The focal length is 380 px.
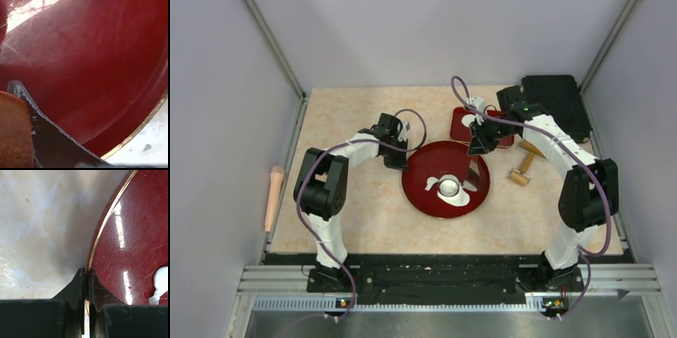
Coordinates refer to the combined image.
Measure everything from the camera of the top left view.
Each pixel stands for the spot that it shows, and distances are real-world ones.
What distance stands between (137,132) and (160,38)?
66mm

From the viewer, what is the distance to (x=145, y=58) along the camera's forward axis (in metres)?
0.27

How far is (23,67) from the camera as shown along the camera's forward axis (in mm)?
284

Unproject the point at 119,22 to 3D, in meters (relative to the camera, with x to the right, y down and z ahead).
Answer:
(0.024, -0.043, 0.271)

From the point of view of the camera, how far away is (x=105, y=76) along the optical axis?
279 mm

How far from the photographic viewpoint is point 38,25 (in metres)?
0.28

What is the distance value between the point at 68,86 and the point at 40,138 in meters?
0.19

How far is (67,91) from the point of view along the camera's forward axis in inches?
11.19

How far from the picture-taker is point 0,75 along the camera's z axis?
28.6 centimetres

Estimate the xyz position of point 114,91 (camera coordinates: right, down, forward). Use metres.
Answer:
(0.020, 0.005, 0.281)

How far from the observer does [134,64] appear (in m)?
0.28

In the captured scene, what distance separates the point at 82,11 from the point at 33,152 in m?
0.20

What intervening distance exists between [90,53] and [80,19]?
2.5cm

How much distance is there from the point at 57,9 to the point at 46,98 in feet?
0.22

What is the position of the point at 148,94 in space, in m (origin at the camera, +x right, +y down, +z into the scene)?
(0.043, 0.007, 0.277)

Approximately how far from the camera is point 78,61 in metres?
0.28

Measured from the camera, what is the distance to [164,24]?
10.54 inches
